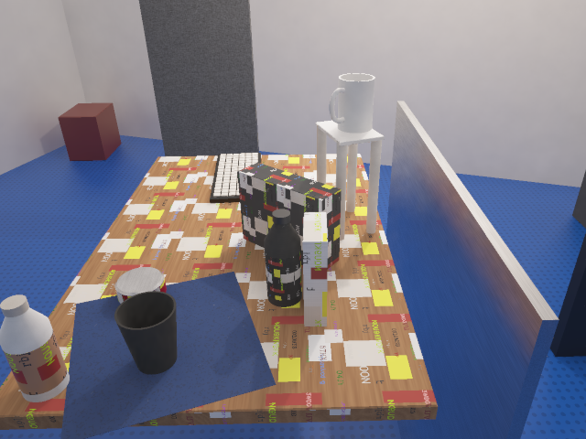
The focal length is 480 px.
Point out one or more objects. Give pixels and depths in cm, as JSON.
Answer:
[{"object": "bottle", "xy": [283, 262], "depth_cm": 79.2}, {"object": "box", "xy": [290, 195], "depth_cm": 89.0}, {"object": "cup", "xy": [154, 339], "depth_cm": 67.2}, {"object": "mug", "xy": [353, 102], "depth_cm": 92.7}]

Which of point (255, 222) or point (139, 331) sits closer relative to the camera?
point (139, 331)

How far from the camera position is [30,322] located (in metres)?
0.635

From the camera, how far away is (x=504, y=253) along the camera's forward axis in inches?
26.84

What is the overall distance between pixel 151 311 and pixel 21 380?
18.7 cm

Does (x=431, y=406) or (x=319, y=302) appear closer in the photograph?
(x=431, y=406)

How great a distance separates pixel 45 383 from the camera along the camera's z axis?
2.189 ft

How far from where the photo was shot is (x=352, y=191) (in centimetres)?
111.0

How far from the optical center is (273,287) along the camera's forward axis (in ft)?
2.707

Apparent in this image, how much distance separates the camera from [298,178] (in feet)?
3.036

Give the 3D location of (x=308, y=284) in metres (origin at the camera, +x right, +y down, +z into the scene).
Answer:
(0.024, 0.103, 0.751)

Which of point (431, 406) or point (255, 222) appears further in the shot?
point (255, 222)

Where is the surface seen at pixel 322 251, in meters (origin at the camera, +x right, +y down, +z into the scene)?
(0.045, 0.049, 0.719)

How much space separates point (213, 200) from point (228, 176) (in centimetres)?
12.8

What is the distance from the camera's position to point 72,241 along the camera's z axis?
8.117ft

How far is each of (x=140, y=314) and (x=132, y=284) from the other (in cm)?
13.3

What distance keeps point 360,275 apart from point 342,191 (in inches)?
6.99

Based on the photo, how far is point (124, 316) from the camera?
2.322 feet
